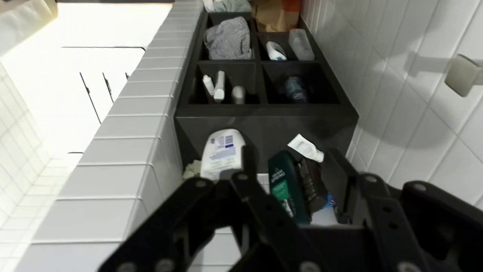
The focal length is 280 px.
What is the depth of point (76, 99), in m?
1.165
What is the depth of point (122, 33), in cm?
150.7
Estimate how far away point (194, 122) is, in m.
0.683
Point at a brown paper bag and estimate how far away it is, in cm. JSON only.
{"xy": [276, 13], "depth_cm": 112.2}
